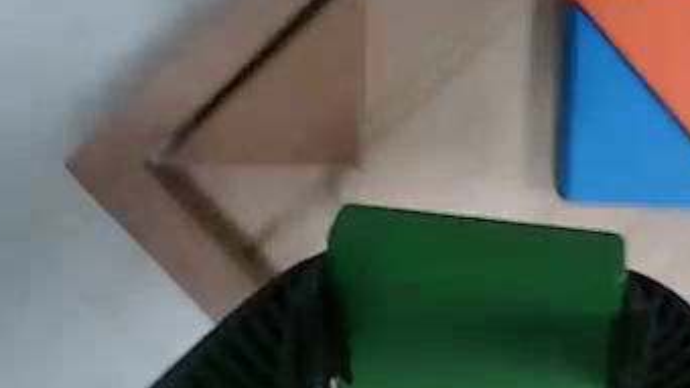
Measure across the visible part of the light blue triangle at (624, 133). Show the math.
Physical size ≈ 2.6 cm
Opposite edges: (558, 190), (662, 102)
Apparent size = √((662 − 558)² + (190 − 102)²) = 136 px
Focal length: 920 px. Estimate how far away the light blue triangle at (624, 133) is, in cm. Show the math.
Distance = focal length × physical size / apparent size = 920 × 2.6 / 136 = 17.6 cm
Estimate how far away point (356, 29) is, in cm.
17.5
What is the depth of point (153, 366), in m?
0.181
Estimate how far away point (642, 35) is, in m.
0.174
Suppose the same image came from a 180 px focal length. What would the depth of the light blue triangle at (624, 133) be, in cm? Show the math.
Distance = focal length × physical size / apparent size = 180 × 2.6 / 136 = 3.4 cm
